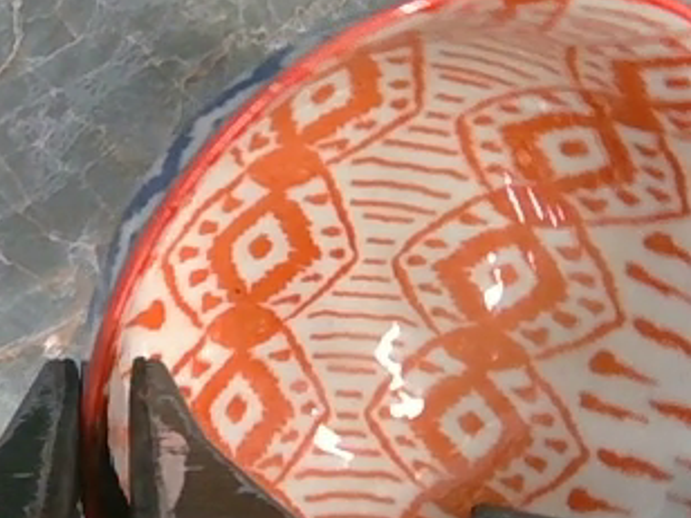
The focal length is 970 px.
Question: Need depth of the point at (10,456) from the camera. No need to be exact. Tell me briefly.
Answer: Looking through the camera, the point at (10,456) is about 10 centimetres away.

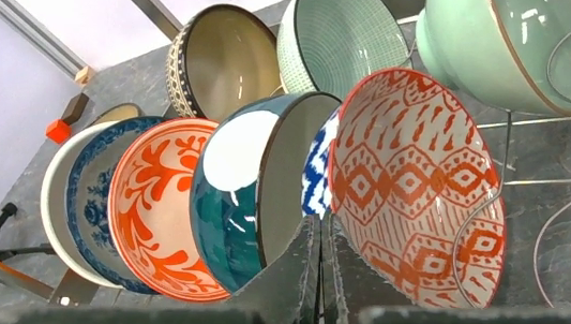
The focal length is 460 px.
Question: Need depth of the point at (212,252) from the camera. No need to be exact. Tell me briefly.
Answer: Looking through the camera, the point at (212,252) is about 20 centimetres away.

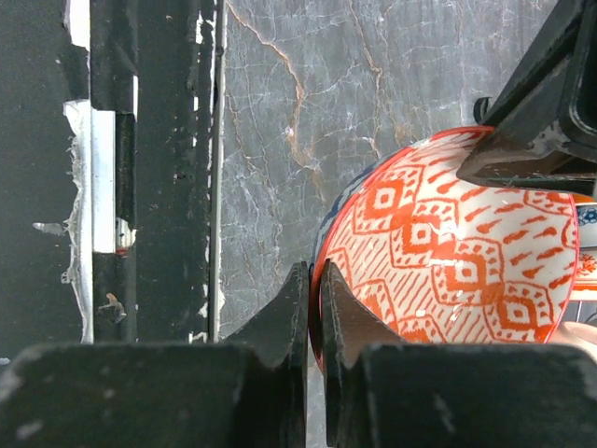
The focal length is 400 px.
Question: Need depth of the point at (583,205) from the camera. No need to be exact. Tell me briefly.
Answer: Looking through the camera, the point at (583,205) is about 28 centimetres away.

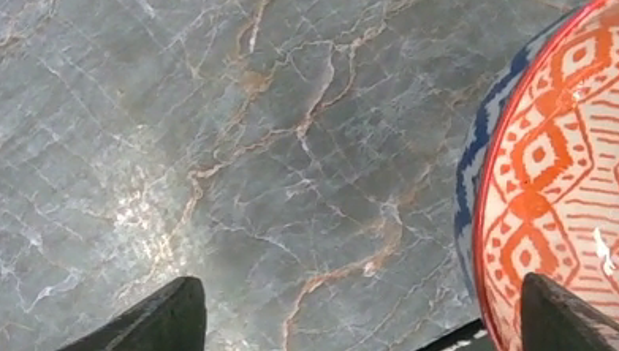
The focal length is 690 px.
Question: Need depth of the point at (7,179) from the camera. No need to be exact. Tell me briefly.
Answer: Looking through the camera, the point at (7,179) is about 29 centimetres away.

